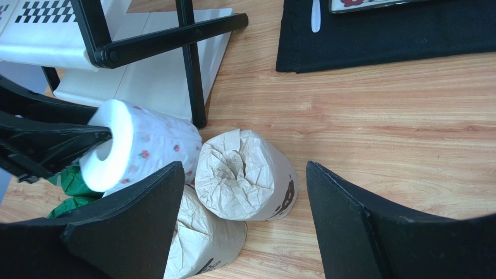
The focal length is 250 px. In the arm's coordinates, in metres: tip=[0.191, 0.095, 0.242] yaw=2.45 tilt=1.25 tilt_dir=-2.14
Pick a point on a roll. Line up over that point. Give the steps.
Roll: pixel (247, 179)
Where the gripper would land: (305, 202)
Offset right in the picture ~ -0.044 m
Offset up in the picture ~ 0.016 m
Picture right, in the arm's axes = (cos(yaw), sin(yaw)) = (cos(2.45), sin(2.45)) = (-0.770, 0.638)
Picture up, in the arm's axes = (-sin(yaw), cos(yaw)) = (-0.638, -0.770)
Move = offset right * picture right + offset up * picture up = -0.044 * (-0.770, 0.638) + 0.016 * (-0.638, -0.770) = (0.024, -0.040) m
New position = tip + move = (0.191, 0.095) + (0.024, -0.040) = (0.215, 0.055) m
Distance to move = sqrt(0.024**2 + (-0.040)**2) = 0.047 m
Already lined up (within 0.02 m)? 0.047 >= 0.02, so no
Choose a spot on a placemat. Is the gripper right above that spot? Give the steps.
Placemat: pixel (436, 28)
Where the gripper would land: (305, 202)
Offset right in the picture ~ 0.203 m
Offset up in the picture ~ 0.224 m
Picture right, in the arm's axes = (cos(yaw), sin(yaw)) = (cos(2.45), sin(2.45)) = (-0.770, 0.638)
Picture up, in the arm's axes = (-sin(yaw), cos(yaw)) = (-0.638, -0.770)
Move = offset right * picture right + offset up * picture up = 0.203 * (-0.770, 0.638) + 0.224 * (-0.638, -0.770) = (-0.299, -0.043) m
New position = tip + move = (0.191, 0.095) + (-0.299, -0.043) = (-0.108, 0.052) m
Distance to move = sqrt((-0.299)**2 + (-0.043)**2) = 0.302 m
Lined up (within 0.02 m)? 0.302 >= 0.02, so no
